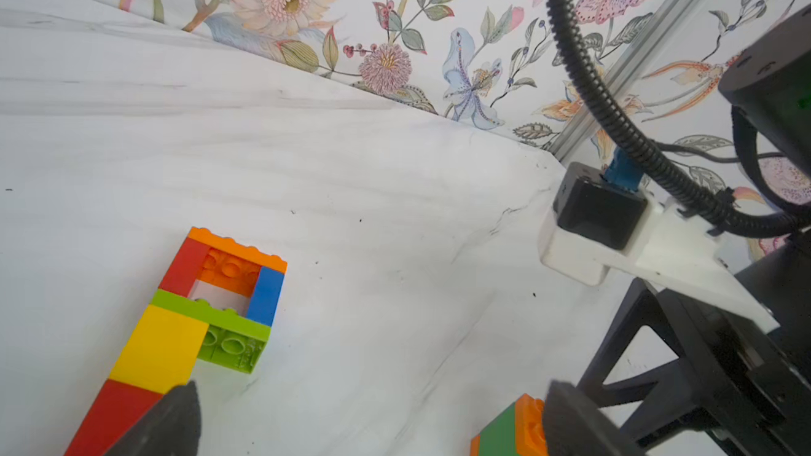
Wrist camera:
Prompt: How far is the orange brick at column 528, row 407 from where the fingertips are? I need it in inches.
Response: 7.0 inches

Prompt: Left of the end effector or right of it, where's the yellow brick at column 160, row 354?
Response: left

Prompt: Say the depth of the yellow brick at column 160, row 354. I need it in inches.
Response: 7.6 inches

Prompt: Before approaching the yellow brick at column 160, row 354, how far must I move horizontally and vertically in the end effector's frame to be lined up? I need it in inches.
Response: left 3.9 inches, then down 2.7 inches

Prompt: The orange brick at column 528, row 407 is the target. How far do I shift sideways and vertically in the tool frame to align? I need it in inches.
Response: right 3.4 inches, then down 5.0 inches

